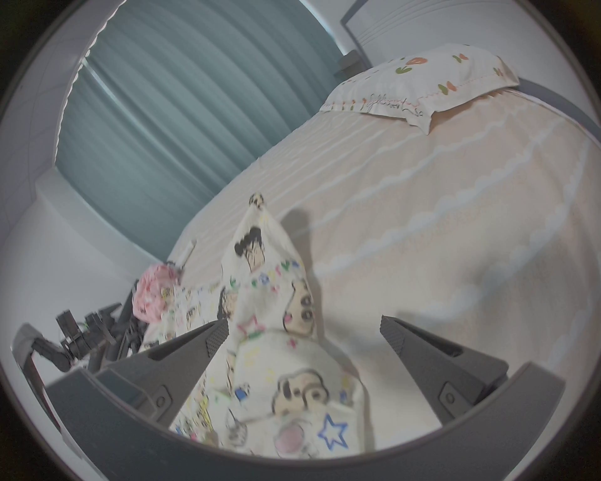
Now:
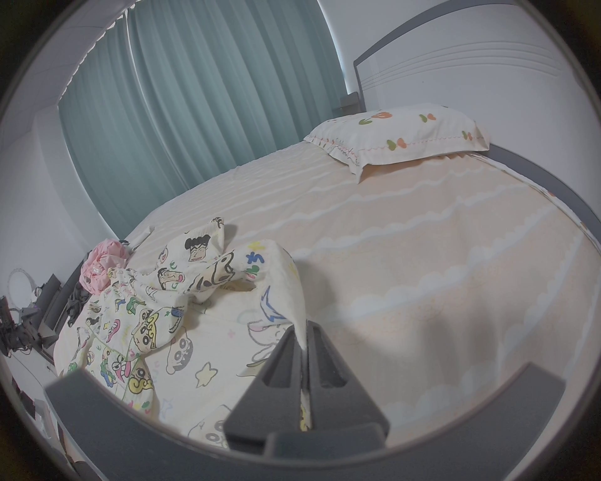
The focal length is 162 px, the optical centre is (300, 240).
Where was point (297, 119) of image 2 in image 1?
[301, 95]
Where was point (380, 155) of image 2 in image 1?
[439, 101]
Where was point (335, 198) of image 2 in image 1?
[415, 153]
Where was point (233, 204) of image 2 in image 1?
[283, 191]
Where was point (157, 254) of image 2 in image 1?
[214, 267]
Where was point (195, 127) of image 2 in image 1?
[201, 135]
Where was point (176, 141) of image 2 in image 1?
[187, 155]
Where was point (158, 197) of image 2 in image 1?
[186, 213]
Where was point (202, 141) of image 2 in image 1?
[212, 146]
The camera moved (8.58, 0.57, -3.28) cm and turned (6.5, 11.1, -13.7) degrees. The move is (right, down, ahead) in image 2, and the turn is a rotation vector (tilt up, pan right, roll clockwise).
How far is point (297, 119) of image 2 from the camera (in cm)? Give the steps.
In image 1: (301, 95)
Lens distortion: too large to triangulate
Depth by eye ≈ 115.8 cm
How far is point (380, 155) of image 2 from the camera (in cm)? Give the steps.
In image 1: (439, 101)
Lens distortion: too large to triangulate
Depth by eye ≈ 25.3 cm
